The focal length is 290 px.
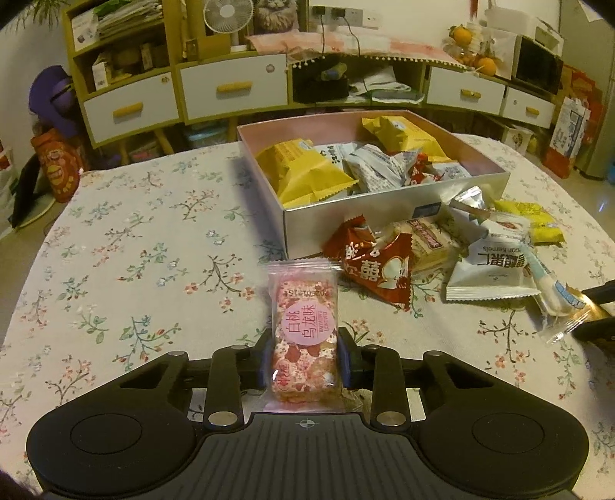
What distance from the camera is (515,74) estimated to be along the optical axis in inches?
34.08

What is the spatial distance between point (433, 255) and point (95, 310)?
27.1 cm

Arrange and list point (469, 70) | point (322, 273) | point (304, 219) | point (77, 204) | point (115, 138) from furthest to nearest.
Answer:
point (469, 70) → point (115, 138) → point (77, 204) → point (304, 219) → point (322, 273)

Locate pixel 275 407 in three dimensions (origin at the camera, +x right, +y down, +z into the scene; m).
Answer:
(-0.016, 0.069, 0.128)

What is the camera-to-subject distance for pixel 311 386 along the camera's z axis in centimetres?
12.7

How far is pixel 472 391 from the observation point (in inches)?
2.53

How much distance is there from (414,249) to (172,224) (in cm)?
22.4

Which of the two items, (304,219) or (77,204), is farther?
(77,204)

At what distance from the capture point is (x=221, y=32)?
2.491 feet

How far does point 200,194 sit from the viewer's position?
0.975ft

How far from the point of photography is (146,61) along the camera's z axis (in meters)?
0.753

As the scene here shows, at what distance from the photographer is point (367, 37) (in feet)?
2.718

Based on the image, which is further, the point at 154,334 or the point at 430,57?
the point at 430,57

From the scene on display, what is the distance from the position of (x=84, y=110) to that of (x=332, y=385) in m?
1.188

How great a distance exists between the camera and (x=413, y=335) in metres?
0.176

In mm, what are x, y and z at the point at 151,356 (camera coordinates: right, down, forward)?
(-107, 61, 167)

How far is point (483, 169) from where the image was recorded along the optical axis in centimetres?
27.8

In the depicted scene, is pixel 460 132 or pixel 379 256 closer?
pixel 379 256

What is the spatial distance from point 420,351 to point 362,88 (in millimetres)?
1079

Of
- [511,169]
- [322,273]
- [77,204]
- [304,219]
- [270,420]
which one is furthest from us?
[511,169]

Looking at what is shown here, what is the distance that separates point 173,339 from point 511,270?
24.1 centimetres

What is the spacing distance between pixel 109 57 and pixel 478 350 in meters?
1.298

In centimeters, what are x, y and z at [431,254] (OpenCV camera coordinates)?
(8.9, -0.9, 19.4)
